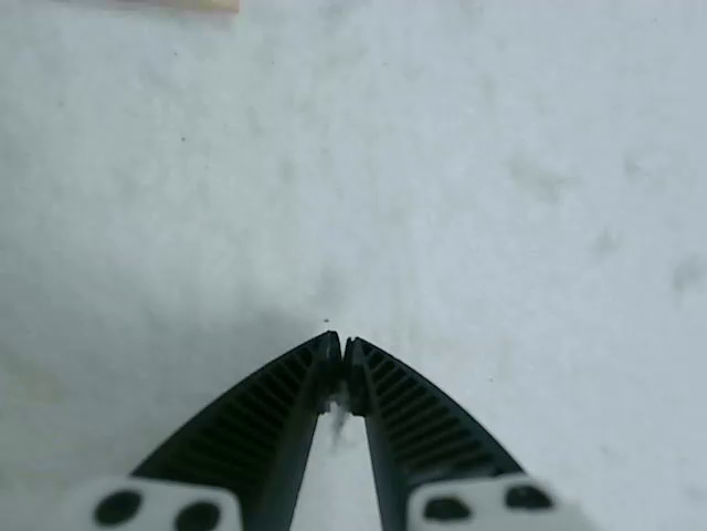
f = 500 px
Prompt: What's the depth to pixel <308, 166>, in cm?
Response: 15.8

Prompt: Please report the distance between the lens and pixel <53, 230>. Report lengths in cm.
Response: 14.0

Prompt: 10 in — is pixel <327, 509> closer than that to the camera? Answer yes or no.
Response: yes

